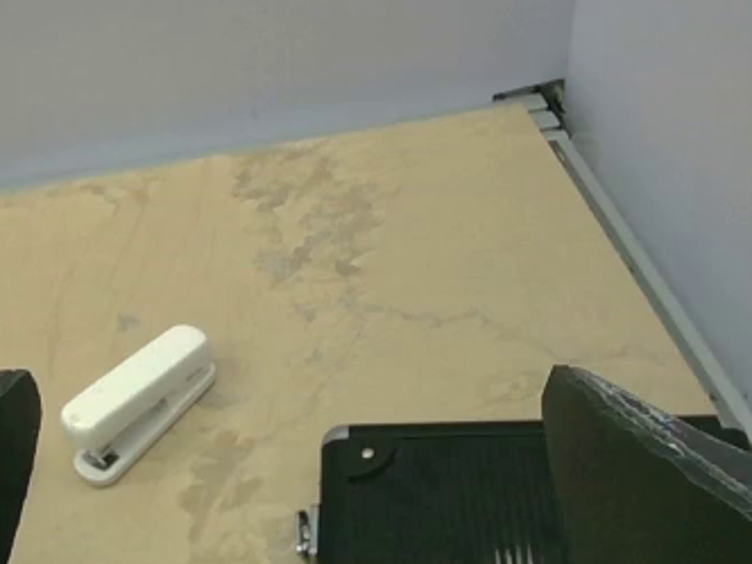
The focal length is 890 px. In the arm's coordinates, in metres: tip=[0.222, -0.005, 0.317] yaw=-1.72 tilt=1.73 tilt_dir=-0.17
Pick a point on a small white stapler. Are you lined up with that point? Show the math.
Small white stapler: at (132, 404)
Spot straight below the gripper: below the image
Error right in the image ≈ -0.122 m
Error up in the image ≈ 0.228 m
Image right, in the arm's axes = (cos(yaw), sin(yaw)) = (cos(-1.72), sin(-1.72)) = (-0.149, -0.989)
Image up, in the arm's axes = (-sin(yaw), cos(yaw)) = (0.989, -0.149)
Move = error right · image right + error up · image up = -0.122 · (-0.149, -0.989) + 0.228 · (0.989, -0.149) = (0.244, 0.087) m
New position = tip + move = (0.222, -0.005) + (0.244, 0.087) = (0.466, 0.082) m
Length of the move = √(0.244² + 0.087²) = 0.259 m
Lined up (within 0.02 m)? 0.259 ≥ 0.02, so no
